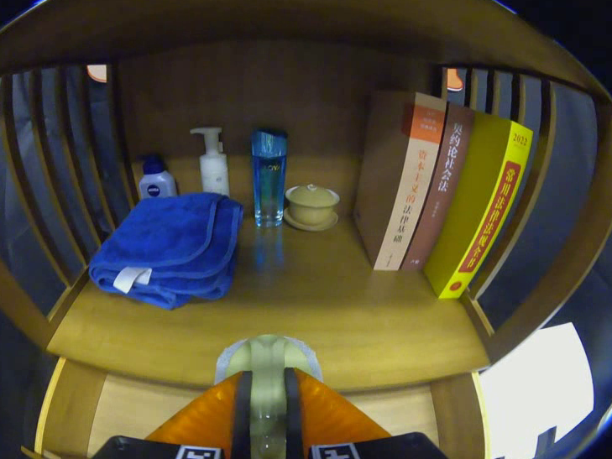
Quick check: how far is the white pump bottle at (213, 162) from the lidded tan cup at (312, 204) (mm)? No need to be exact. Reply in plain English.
Straight-line distance, the white pump bottle at (213, 162) to the lidded tan cup at (312, 204): 169 millimeters.
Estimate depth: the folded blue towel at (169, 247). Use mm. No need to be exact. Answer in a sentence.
From the look of it, the folded blue towel at (169, 247) is 285 millimeters from the camera.
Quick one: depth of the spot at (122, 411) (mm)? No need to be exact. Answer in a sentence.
The camera sees the spot at (122, 411) at a depth of 232 millimeters.
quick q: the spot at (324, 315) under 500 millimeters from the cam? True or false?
True
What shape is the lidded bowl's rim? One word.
Round
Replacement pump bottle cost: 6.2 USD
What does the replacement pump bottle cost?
The replacement pump bottle costs 6.2 USD.
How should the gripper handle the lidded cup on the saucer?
Gently, keeping it upright and level
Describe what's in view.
A wooden shelf holds a folded blue cloth, a few bottles, a lidded cup on a saucer and three thick books, with an orange and black gripper in front.
